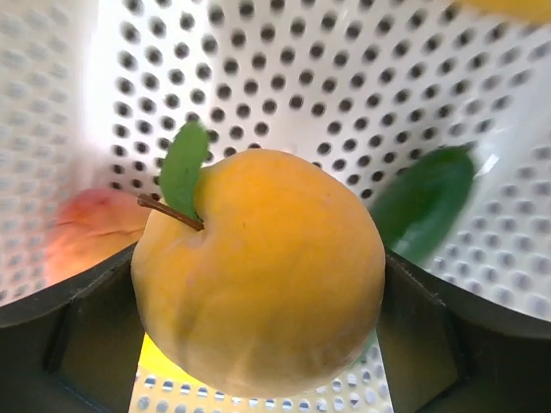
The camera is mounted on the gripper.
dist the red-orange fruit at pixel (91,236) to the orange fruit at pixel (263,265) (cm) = 10.9
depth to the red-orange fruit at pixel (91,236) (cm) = 16.9
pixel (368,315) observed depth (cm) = 10.9
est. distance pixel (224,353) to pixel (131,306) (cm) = 3.8
